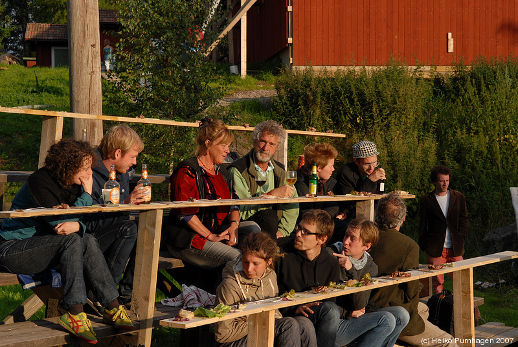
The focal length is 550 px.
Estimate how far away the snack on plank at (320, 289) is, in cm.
378.5
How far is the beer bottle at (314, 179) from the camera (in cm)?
498.8
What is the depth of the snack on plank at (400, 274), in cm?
437.9
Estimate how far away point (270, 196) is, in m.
4.512
